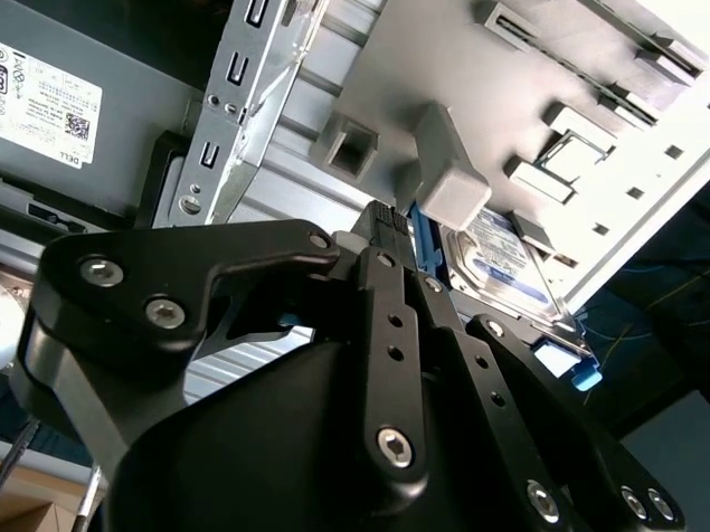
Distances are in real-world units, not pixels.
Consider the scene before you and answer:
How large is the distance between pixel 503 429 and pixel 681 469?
1.973 meters

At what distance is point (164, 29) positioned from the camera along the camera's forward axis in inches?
8.81

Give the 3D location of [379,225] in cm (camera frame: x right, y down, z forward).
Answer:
(0.8, -1.4, 15.2)

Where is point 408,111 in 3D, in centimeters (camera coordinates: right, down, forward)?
(4.1, -11.7, 33.3)

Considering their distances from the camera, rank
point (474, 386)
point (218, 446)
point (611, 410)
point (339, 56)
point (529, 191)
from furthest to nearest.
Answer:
point (611, 410) → point (529, 191) → point (339, 56) → point (474, 386) → point (218, 446)

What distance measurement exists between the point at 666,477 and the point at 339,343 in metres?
2.021

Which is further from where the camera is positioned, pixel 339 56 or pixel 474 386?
pixel 339 56

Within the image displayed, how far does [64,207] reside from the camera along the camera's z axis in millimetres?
209

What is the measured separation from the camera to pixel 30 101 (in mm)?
189

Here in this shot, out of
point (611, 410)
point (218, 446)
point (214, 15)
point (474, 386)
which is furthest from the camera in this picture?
point (611, 410)

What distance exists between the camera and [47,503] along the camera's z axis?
0.917m

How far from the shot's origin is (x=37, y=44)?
6.93 inches

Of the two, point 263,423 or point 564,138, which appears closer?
point 263,423

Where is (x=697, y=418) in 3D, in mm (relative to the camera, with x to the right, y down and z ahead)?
(1209, 539, 1551)

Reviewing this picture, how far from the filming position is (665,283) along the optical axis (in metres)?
1.368

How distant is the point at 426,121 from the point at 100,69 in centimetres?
21.6

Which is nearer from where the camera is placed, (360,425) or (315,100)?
(360,425)

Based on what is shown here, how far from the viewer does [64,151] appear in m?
0.201

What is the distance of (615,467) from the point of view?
0.085 m

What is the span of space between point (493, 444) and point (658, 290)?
160.7 cm

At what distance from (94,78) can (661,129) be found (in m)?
0.382

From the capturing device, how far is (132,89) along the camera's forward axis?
0.604ft

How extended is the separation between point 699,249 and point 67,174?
5.157 feet
